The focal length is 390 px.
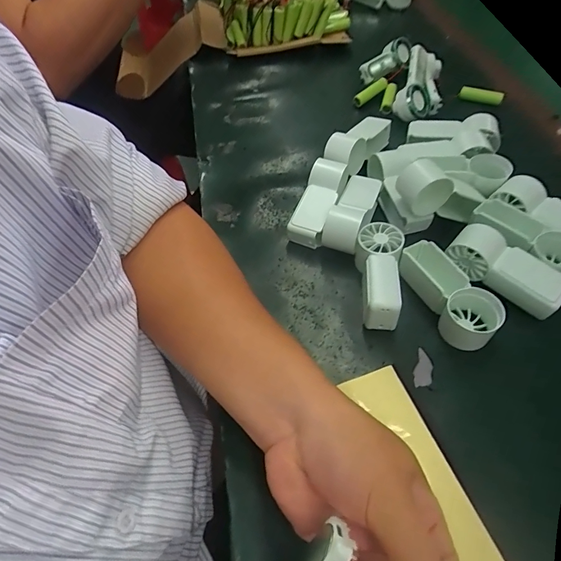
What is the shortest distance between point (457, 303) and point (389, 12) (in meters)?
0.645

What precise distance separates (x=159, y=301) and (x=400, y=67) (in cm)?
48.5

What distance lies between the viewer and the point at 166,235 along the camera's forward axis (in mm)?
286

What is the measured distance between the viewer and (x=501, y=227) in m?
0.338

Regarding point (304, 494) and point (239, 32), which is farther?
point (239, 32)

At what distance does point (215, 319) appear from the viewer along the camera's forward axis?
0.263 m

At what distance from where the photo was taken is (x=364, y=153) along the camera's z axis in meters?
0.424

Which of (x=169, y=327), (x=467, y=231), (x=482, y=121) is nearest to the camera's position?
(x=169, y=327)

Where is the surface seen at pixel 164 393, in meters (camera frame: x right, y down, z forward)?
(-0.084, 0.082, 0.284)

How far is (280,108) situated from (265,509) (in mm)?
491

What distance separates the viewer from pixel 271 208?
1.340 feet

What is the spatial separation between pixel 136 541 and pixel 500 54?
78.4 centimetres

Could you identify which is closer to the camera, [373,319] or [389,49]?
[373,319]

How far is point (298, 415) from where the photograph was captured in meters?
0.217

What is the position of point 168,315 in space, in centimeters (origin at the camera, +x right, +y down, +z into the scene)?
(-7.8, 2.4, 27.2)

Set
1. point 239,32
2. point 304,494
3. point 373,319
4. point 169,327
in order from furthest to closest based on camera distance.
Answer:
point 239,32, point 373,319, point 169,327, point 304,494

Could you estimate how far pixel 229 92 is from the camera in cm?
56.0

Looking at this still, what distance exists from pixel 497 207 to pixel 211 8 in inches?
22.87

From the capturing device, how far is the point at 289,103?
55.6 centimetres

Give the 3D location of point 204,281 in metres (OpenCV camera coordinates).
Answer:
(-0.054, 0.001, 0.280)

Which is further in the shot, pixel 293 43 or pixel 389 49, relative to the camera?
pixel 293 43

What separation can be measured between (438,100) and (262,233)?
0.291 m

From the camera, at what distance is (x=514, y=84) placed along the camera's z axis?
2.289 feet
